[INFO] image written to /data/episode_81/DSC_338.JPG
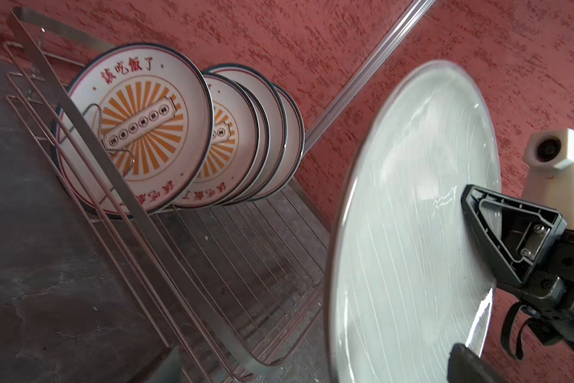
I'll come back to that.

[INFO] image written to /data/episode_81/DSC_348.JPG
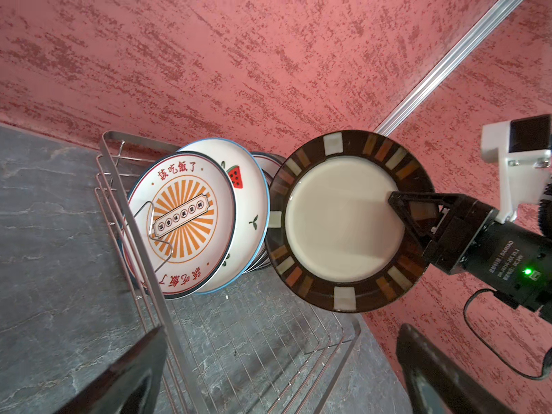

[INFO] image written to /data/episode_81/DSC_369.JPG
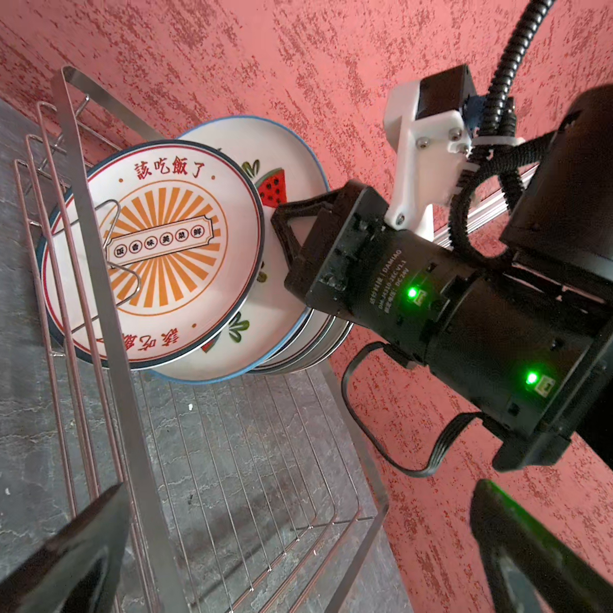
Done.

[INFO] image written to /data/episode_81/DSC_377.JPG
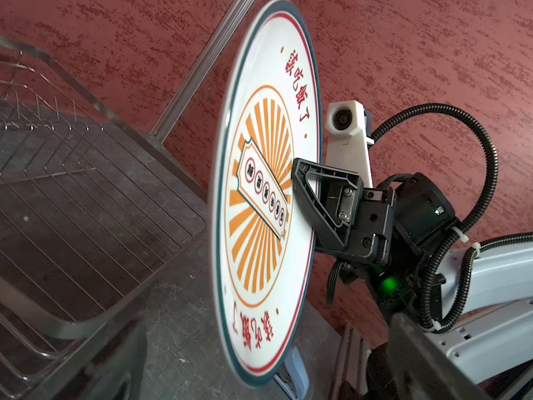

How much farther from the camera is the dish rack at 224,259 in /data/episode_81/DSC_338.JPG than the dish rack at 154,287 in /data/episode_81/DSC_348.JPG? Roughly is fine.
7 inches.

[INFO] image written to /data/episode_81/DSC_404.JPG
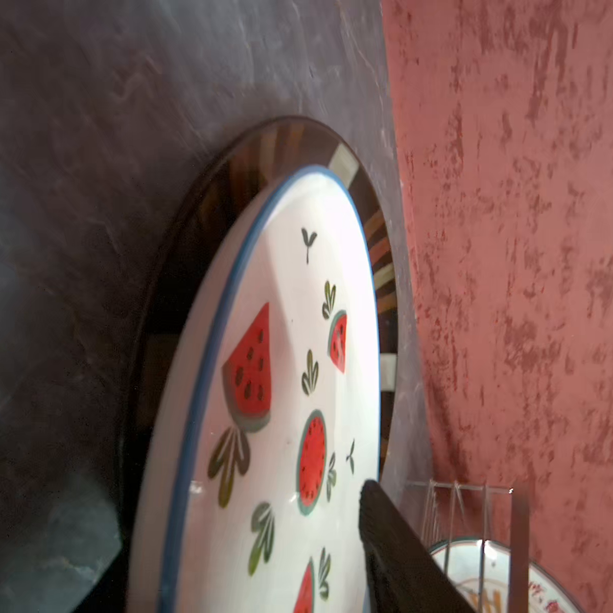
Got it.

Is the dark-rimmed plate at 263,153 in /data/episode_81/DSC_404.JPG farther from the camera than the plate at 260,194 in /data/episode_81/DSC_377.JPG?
No.

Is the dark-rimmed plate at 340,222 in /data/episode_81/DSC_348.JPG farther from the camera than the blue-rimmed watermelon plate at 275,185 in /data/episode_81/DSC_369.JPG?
Yes.

